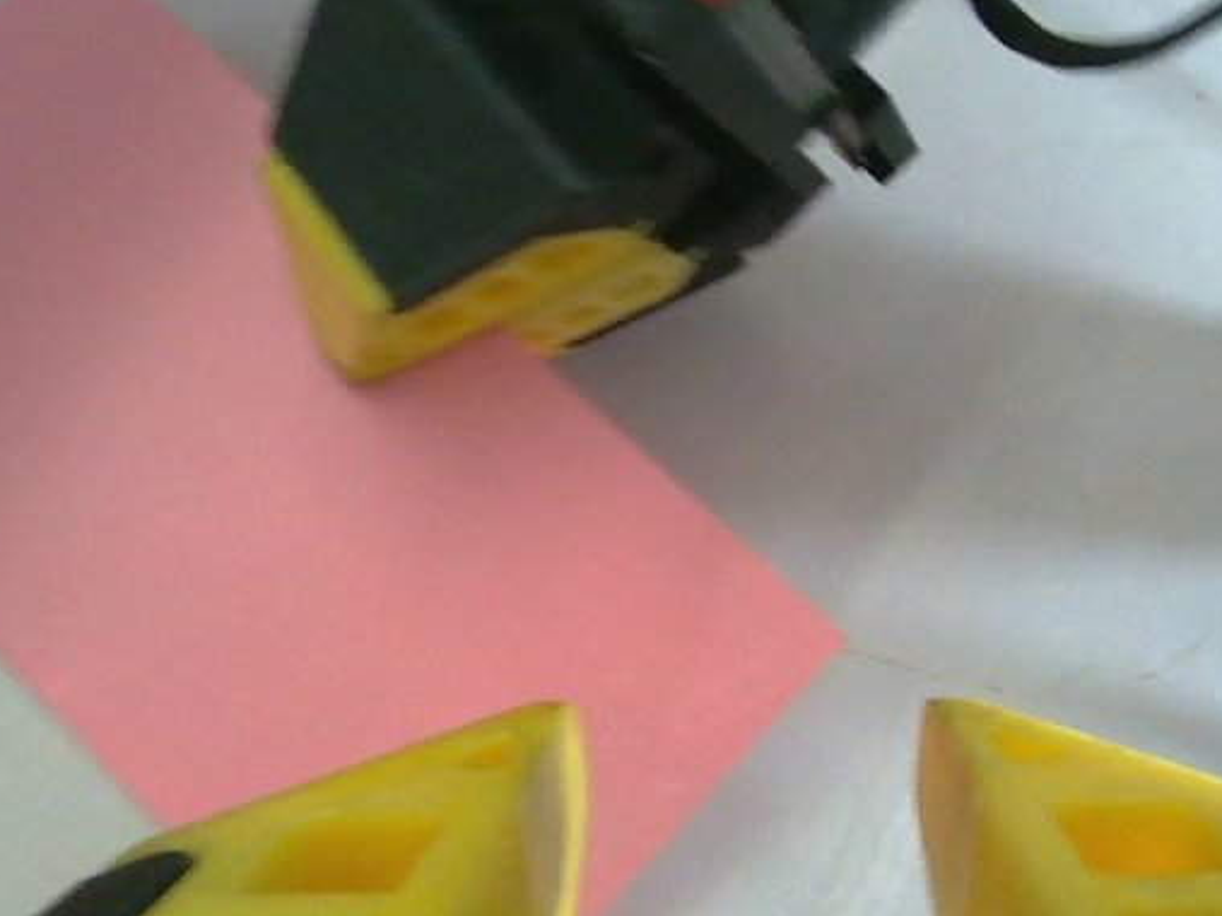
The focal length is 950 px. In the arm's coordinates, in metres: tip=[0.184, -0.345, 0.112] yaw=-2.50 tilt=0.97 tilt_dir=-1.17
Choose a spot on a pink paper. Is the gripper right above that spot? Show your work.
Pink paper: pixel (263, 572)
Spot straight below the gripper: (613, 802)
Offset right in the image ≈ -0.060 m
Offset up in the image ≈ 0.038 m
Image right, in the arm's axes = (cos(yaw), sin(yaw)) = (cos(-2.50), sin(-2.50)) = (-0.801, -0.598)
Image up, in the arm's axes = (-sin(yaw), cos(yaw)) = (0.598, -0.801)
Move = offset right · image right + offset up · image up = -0.060 · (-0.801, -0.598) + 0.038 · (0.598, -0.801) = (0.071, 0.005) m
Goal = tip + move = (0.184, -0.345) + (0.071, 0.005) = (0.255, -0.340) m
Distance to move = √(0.071² + 0.005²) = 0.071 m
Lined up (within 0.02 m)? 0.071 ≥ 0.02, so no
